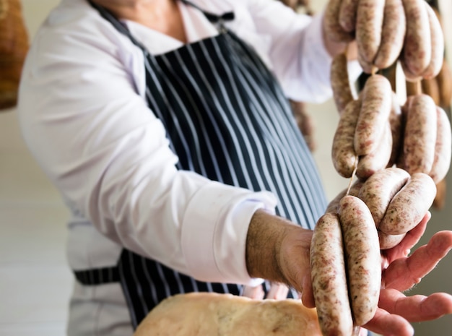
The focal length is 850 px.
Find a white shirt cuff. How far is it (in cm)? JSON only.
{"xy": [221, 233], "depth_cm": 99.1}
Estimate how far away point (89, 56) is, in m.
1.180
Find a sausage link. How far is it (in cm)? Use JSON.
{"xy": [360, 258], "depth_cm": 76.1}
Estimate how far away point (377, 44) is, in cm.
101.6
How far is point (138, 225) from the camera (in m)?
1.058
